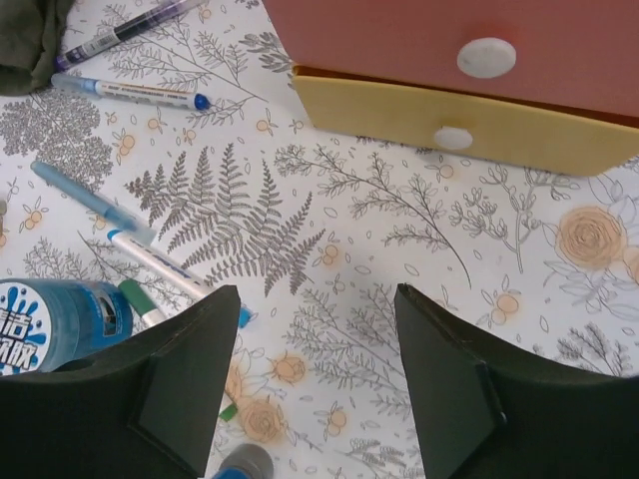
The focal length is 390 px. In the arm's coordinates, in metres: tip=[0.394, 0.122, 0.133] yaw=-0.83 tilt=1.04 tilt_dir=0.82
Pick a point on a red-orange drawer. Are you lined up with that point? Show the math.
Red-orange drawer: pixel (575, 45)
Where the gripper would land if it went straight down: (342, 299)
Offset right in the image ≈ 0.097 m
Offset up in the image ≈ 0.089 m
Image right, in the arm's axes = (cos(yaw), sin(yaw)) = (cos(-0.83), sin(-0.83)) = (0.675, -0.738)
Image up, in the arm's axes = (-sin(yaw), cos(yaw)) = (0.738, 0.675)
Move = offset right · image right + offset up · image up = 0.097 · (0.675, -0.738) + 0.089 · (0.738, 0.675) = (0.131, -0.012) m
Goal = tip + move = (0.394, 0.122) + (0.131, -0.012) = (0.525, 0.110) m
Distance to move = √(0.131² + (-0.012)²) = 0.132 m
Lined up (within 0.02 m)? 0.132 ≥ 0.02, so no
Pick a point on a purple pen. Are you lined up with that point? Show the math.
Purple pen: pixel (74, 54)
Where the gripper would land if it went straight down: (342, 299)
Offset right in the image ≈ -0.213 m
Offset up in the image ≈ 0.194 m
Image right, in the arm's axes = (cos(yaw), sin(yaw)) = (cos(-0.83), sin(-0.83)) = (0.675, -0.738)
Image up, in the arm's axes = (-sin(yaw), cos(yaw)) = (0.738, 0.675)
Move = offset right · image right + offset up · image up = -0.213 · (0.675, -0.738) + 0.194 · (0.738, 0.675) = (-0.001, 0.288) m
Goal = tip + move = (0.394, 0.122) + (-0.001, 0.288) = (0.393, 0.410) m
Distance to move = √((-0.001)² + 0.288²) = 0.288 m
Lined up (within 0.02 m)? 0.288 ≥ 0.02, so no
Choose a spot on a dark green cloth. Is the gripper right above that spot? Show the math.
Dark green cloth: pixel (32, 24)
Where the gripper would land if it went straight down: (342, 299)
Offset right in the image ≈ -0.238 m
Offset up in the image ≈ 0.212 m
Image right, in the arm's axes = (cos(yaw), sin(yaw)) = (cos(-0.83), sin(-0.83)) = (0.675, -0.738)
Image up, in the arm's axes = (-sin(yaw), cos(yaw)) = (0.738, 0.675)
Move = offset right · image right + offset up · image up = -0.238 · (0.675, -0.738) + 0.212 · (0.738, 0.675) = (-0.004, 0.319) m
Goal = tip + move = (0.394, 0.122) + (-0.004, 0.319) = (0.390, 0.441) m
Distance to move = √((-0.004)² + 0.319²) = 0.319 m
Lined up (within 0.02 m)? 0.319 ≥ 0.02, so no
